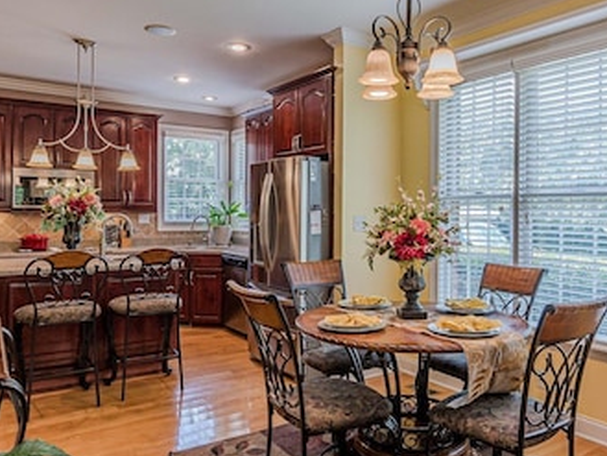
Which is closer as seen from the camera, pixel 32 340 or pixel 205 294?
pixel 32 340

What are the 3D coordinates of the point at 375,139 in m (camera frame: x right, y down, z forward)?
(0.59, -0.72, 4.28)

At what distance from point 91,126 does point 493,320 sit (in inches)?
205

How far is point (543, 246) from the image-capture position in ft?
10.9

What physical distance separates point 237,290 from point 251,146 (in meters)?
3.89

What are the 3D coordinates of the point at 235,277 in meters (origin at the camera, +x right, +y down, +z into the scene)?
(-0.73, 0.55, 6.09)

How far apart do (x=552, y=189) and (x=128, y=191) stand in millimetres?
4828

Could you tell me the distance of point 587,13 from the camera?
9.42 ft

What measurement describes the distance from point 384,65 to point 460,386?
2487mm

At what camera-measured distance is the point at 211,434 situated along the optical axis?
3315 mm

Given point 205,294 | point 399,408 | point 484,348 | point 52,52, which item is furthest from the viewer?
point 205,294

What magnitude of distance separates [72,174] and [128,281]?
7.19 ft

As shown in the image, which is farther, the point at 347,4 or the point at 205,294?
the point at 205,294

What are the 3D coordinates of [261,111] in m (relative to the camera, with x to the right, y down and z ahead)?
(-0.44, -1.27, 5.91)

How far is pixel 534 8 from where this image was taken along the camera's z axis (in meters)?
3.17

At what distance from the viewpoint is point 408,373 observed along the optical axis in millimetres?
4151

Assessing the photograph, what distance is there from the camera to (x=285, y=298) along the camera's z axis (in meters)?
4.54

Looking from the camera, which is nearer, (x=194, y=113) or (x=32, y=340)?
(x=32, y=340)

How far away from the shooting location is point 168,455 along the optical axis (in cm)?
306

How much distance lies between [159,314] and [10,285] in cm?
112

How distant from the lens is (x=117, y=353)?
4.34 meters

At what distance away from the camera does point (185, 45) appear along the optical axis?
466cm

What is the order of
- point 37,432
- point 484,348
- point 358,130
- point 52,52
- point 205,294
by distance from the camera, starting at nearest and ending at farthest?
point 484,348 < point 37,432 < point 358,130 < point 52,52 < point 205,294
